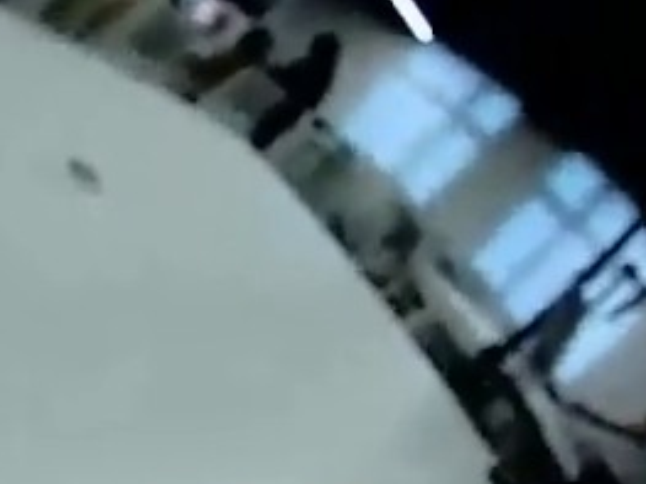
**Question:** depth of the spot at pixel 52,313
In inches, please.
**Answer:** 9 in

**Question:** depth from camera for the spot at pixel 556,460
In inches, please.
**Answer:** 31 in

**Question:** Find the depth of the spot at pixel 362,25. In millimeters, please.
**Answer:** 5313 mm

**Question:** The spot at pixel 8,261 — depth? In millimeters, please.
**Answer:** 227 mm

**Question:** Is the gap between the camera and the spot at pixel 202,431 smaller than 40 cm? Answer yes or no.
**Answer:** Yes

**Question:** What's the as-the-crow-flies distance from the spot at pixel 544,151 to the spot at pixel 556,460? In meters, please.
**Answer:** 4.03 m

